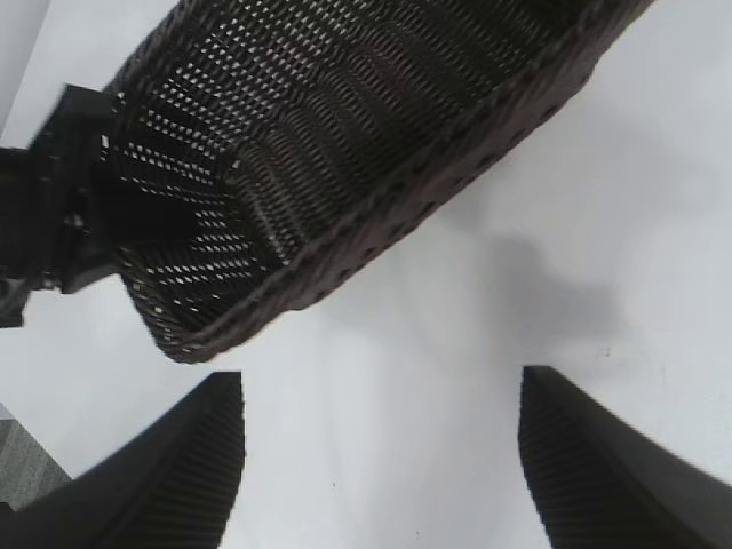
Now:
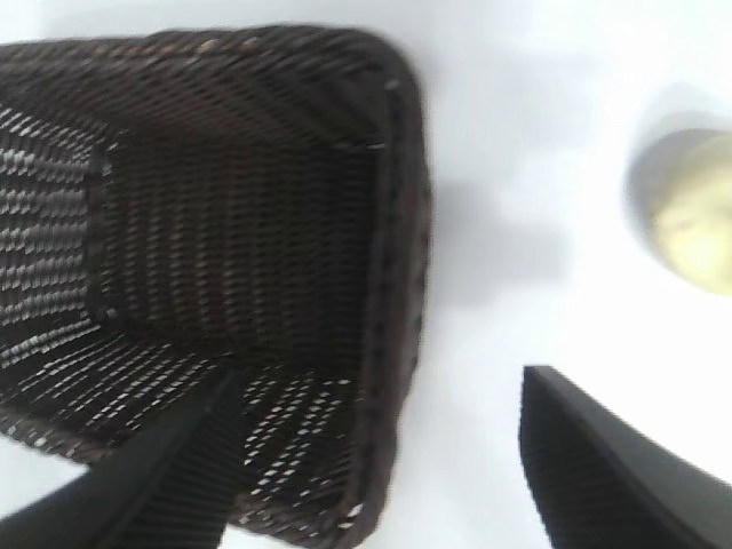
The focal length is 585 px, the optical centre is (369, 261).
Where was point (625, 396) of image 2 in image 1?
out of view
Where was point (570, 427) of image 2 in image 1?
on the gripper
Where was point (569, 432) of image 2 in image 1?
on the gripper
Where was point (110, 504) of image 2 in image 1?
on the gripper
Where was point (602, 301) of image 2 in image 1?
out of view
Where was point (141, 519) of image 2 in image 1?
on the gripper
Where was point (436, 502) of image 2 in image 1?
out of view
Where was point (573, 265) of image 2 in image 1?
out of view
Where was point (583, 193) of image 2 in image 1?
out of view
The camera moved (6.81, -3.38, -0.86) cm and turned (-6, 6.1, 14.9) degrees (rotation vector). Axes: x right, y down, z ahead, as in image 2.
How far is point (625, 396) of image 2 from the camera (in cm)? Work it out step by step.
In image 1: out of view, so can't triangulate
Depth by eye ≈ 27.4 cm
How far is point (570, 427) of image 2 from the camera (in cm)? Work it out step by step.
In image 1: it moves with the camera, so can't triangulate
Depth by eye ≈ 9.6 cm
